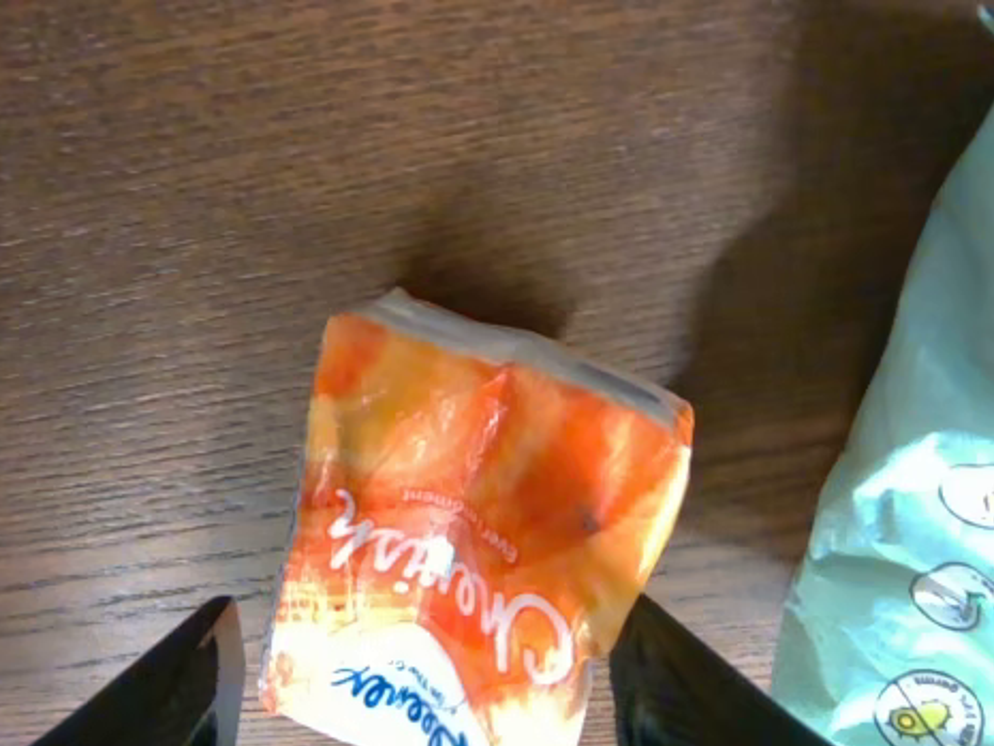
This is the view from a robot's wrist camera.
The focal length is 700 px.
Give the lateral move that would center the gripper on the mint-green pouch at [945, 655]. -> right by 7.1 cm
